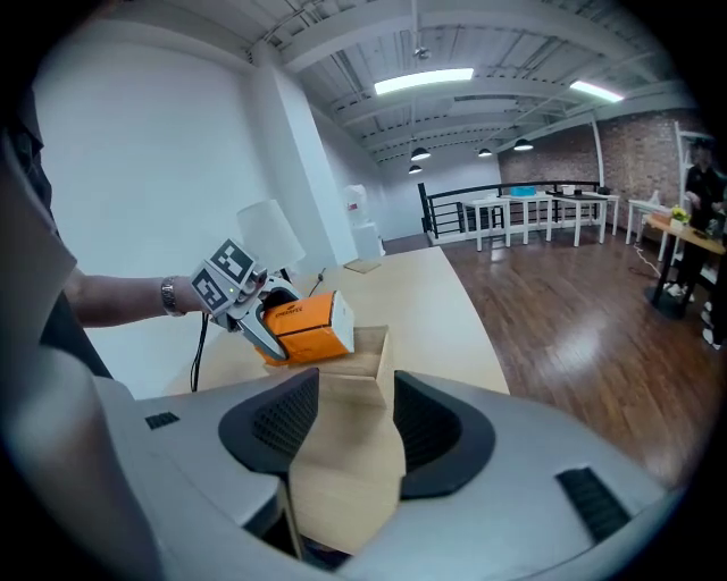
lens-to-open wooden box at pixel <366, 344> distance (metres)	0.34
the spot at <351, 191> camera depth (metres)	1.63
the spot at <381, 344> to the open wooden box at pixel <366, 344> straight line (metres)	0.03
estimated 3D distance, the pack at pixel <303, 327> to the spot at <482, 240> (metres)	3.34
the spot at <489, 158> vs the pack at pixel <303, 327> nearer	pack at pixel <303, 327>
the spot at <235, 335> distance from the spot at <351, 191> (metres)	1.64
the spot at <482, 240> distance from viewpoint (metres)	2.61
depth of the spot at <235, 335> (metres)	0.59
